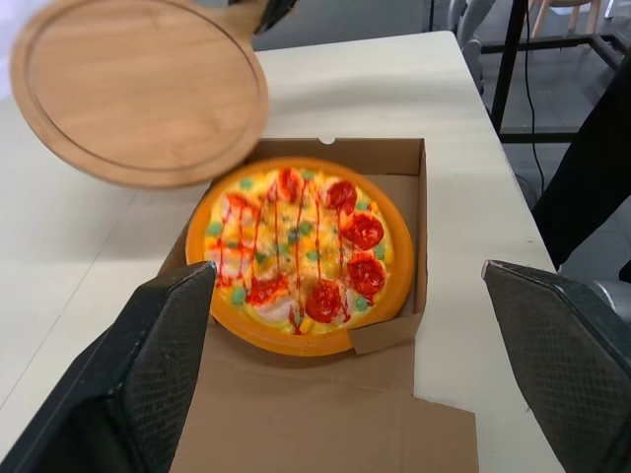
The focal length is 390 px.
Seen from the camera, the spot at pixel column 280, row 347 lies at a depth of 0.244 m.
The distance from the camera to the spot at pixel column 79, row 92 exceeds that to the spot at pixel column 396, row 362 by 0.046 m.
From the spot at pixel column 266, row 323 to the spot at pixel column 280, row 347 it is 0.019 m.
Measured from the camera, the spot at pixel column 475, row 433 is 0.215 m away.
